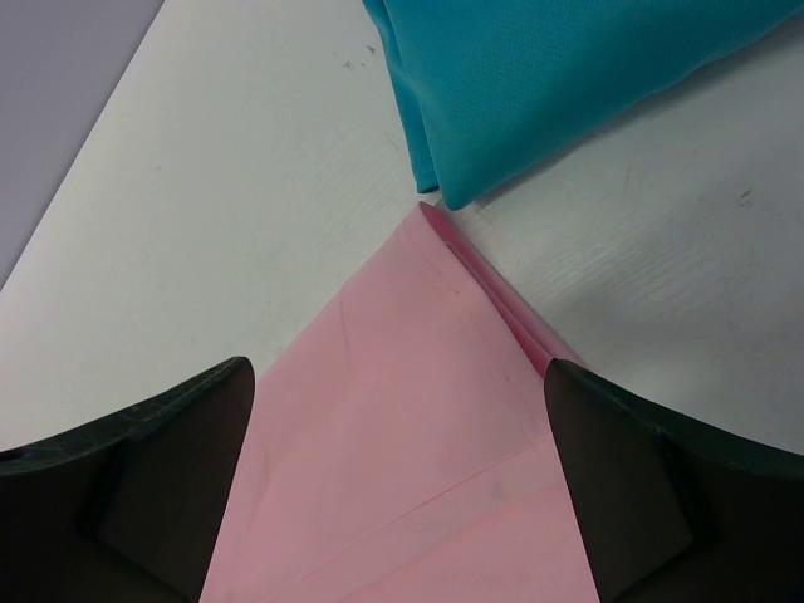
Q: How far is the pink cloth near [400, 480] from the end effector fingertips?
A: Approx. 134 millimeters
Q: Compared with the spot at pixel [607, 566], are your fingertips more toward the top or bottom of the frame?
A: Top
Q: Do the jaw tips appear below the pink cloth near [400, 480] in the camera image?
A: No
